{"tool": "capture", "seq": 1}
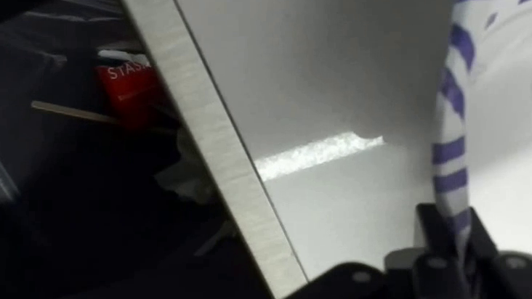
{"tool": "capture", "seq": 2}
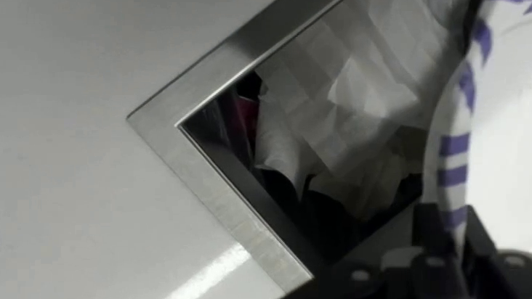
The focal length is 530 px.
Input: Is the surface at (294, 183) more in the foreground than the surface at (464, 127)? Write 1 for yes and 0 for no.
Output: 0
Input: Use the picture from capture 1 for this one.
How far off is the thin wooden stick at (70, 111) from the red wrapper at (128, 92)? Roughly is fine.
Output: Looks like 5 centimetres.
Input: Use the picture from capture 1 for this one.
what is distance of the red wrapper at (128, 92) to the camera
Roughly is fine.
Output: Maybe 53 centimetres.
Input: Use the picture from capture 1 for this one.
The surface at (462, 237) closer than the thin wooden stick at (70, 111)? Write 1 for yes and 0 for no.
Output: 1
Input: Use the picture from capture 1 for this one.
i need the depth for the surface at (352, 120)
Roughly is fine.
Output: It's roughly 19 centimetres from the lens.
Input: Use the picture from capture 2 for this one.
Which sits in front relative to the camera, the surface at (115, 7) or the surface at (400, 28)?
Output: The closer one is the surface at (115, 7).
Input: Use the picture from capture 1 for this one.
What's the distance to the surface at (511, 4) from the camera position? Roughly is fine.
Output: Depth: 16 centimetres.
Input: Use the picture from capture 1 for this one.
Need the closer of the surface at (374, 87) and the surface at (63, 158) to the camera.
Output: That's the surface at (374, 87).
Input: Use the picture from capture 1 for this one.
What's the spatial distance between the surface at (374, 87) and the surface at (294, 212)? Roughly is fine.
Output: I'd say 6 centimetres.
